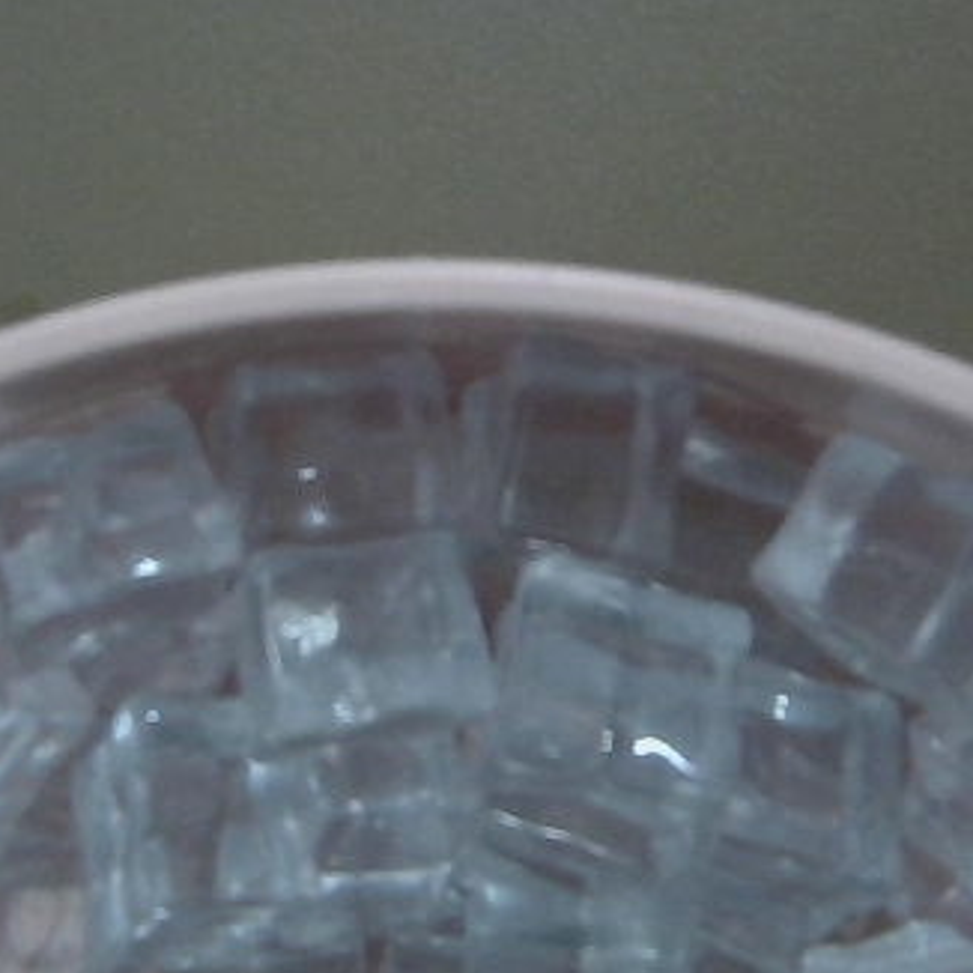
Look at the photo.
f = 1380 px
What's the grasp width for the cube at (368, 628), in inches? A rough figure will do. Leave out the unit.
1
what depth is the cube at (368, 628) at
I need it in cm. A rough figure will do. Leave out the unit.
15
